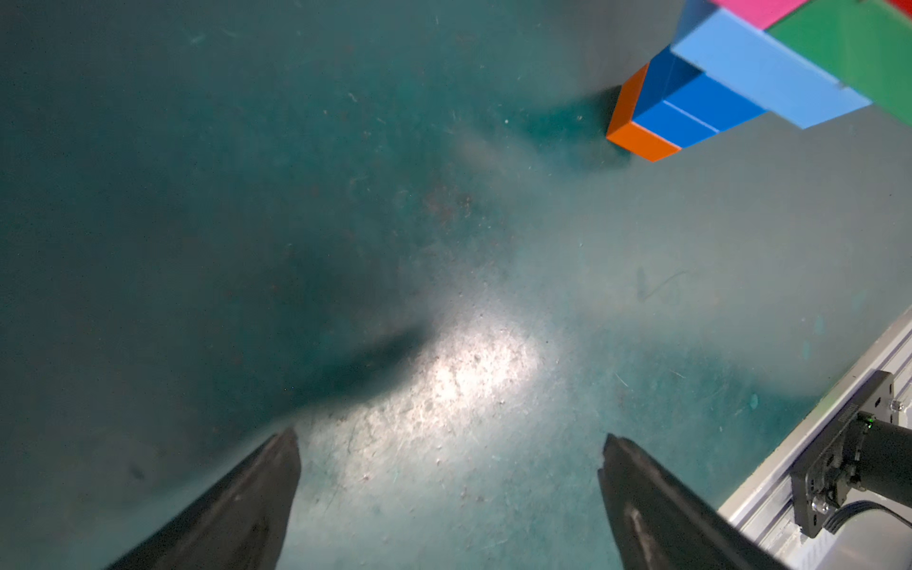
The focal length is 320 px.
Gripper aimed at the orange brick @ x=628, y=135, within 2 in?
No
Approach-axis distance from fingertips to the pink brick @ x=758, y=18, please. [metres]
Approximately 0.041 m
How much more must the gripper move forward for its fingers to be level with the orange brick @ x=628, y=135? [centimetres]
Approximately 10.7 cm
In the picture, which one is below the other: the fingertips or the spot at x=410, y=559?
The spot at x=410, y=559
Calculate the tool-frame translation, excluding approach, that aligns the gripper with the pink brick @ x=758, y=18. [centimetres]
8.0 cm right, 10.7 cm up
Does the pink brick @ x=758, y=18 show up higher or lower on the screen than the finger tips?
Higher
